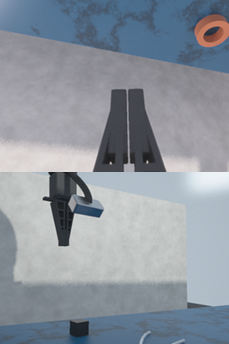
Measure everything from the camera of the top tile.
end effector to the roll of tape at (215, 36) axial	7.2 inches
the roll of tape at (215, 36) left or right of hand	right
